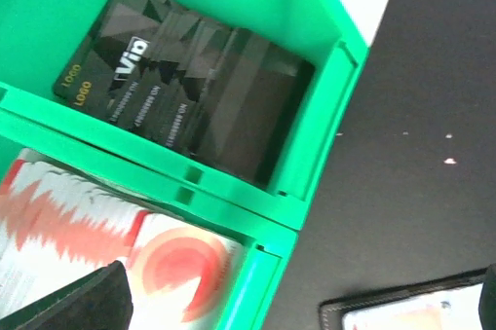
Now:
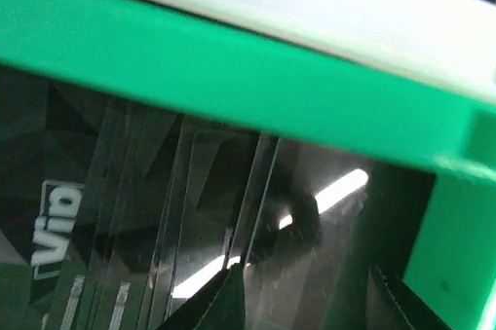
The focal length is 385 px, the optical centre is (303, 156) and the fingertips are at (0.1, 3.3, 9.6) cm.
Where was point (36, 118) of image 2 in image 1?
[139, 10]
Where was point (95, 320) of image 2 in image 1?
[136, 103]
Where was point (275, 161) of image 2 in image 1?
[238, 40]
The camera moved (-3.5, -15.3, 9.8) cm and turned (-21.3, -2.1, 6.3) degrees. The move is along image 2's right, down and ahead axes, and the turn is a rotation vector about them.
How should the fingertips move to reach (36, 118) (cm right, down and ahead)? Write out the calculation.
Match in image 1: (139, 10)
Lens distortion: small
Corrected for the turn = (139, 10) rotated by (21.3, 2.1, -6.3) degrees = (91, -161)
Parallax in y = -161 - 118 = -279 px
Pixels from centre = -161 - 156 = -317 px
Depth = (focal length × move down - pixels from centre × move ahead) / parallax = (385 × (-15.3) - (-317) × 9.8) / (-279) = (-5890.5 - (-3106.6)) / (-279) = -2783.9 / (-279) = 10.0 cm
Right of the camera = (x - centre x) × depth / focal length = (36 - 303) × 10.0 / 385 = -6.9 cm
Down from the camera = (y - centre y) × depth / focal length = (118 - 156) × 10.0 / 385 = -1.0 cm
Offset = (right, down, depth) - fingertips = (-6.9, -1.0, 10.0) - (0.1, 3.3, 9.6) = (-7.0, -4.3, 0.4) cm
Between the fingers? no
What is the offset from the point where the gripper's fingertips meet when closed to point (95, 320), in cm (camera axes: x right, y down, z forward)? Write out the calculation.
Match in image 1: (136, 103)
Lens distortion: small
Corrected for the turn = (136, 103) rotated by (21.3, 2.1, -6.3) degrees = (120, -35)
Parallax in y = -35 - 320 = -355 px
Pixels from centre = -35 - 156 = -191 px
Depth = (focal length × move down - pixels from centre × move ahead) / parallax = (385 × (-15.3) - (-191) × 9.8) / (-355) = (-5890.5 - (-1871.8)) / (-355) = -4018.7 / (-355) = 11.3 cm
Right of the camera = (x - centre x) × depth / focal length = (95 - 303) × 11.3 / 385 = -6.1 cm
Down from the camera = (y - centre y) × depth / focal length = (320 - 156) × 11.3 / 385 = 4.8 cm
Offset = (right, down, depth) - fingertips = (-6.1, 4.8, 11.3) - (0.1, 3.3, 9.6) = (-6.2, 1.5, 1.7) cm
Between the fingers? no
